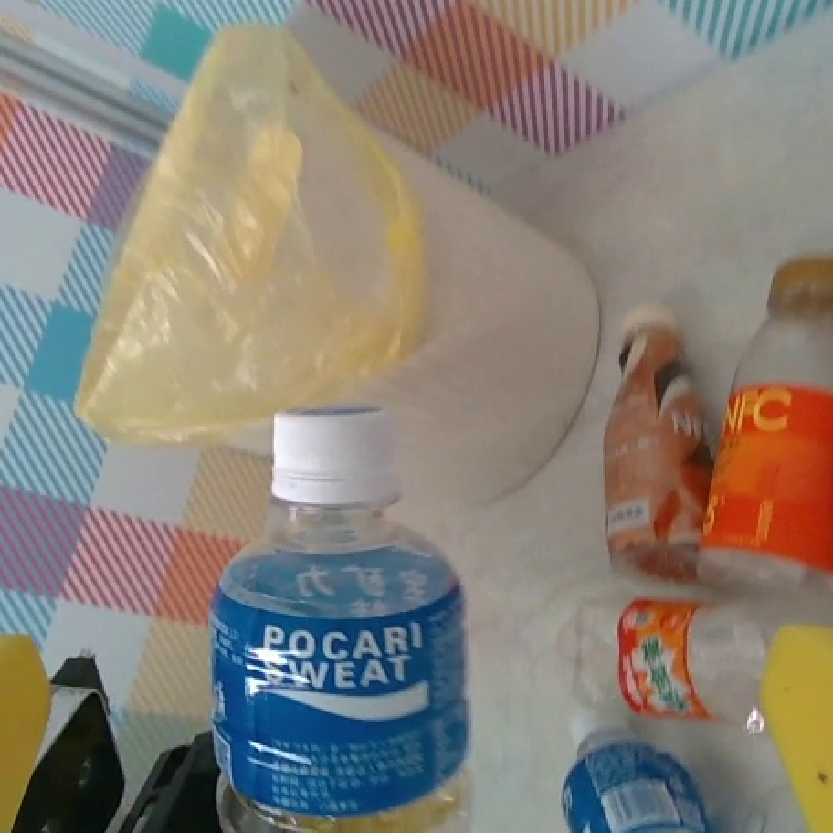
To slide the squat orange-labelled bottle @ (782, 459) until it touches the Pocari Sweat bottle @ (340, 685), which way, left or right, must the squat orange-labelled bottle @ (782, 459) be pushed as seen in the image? left
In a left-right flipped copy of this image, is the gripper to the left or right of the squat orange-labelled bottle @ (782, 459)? right
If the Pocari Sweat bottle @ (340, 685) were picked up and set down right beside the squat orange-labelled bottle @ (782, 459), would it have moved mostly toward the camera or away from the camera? away from the camera
